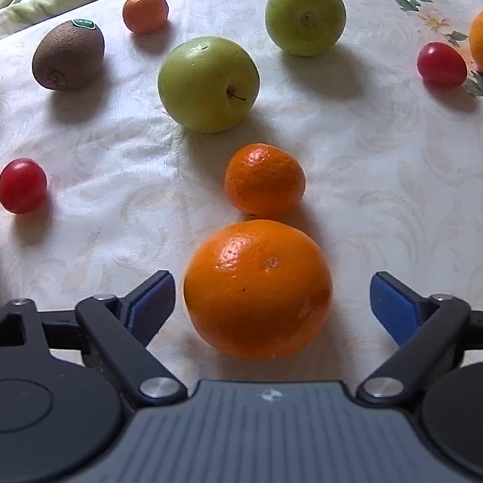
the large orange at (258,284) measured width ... 0.055 m
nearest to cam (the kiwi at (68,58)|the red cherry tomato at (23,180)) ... the red cherry tomato
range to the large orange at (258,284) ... 0.128 m
